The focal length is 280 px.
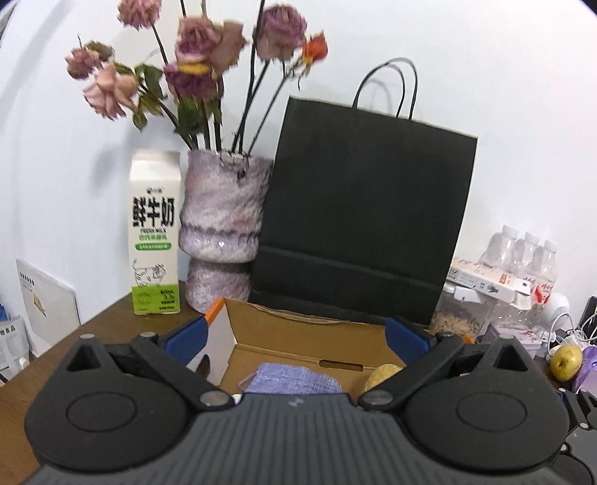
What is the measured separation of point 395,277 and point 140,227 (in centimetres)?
34.5

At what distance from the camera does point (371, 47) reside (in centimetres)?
37.5

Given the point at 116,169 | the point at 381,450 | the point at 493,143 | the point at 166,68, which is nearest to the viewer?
the point at 381,450

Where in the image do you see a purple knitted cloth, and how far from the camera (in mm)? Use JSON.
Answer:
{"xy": [291, 379], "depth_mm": 256}

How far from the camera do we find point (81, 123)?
18.91 inches

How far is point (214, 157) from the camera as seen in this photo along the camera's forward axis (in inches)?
13.01

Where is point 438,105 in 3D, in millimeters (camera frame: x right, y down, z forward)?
(240, -246, 385)

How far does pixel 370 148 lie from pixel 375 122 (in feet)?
0.114

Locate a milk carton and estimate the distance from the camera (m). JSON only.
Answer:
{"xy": [155, 231], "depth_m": 0.342}

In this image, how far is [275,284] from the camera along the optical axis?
0.379m

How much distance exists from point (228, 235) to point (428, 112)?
37.9cm

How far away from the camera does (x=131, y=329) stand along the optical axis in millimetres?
327

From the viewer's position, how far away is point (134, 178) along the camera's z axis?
0.308 m

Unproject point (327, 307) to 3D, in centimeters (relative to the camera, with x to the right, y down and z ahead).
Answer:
(4.1, 8.0, 37.5)

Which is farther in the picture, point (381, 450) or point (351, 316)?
point (351, 316)

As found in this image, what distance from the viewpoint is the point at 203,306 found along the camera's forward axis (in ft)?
1.320

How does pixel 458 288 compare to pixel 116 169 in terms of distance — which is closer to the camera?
pixel 458 288

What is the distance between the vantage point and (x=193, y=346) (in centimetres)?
12.1

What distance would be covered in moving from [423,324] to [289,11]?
435mm
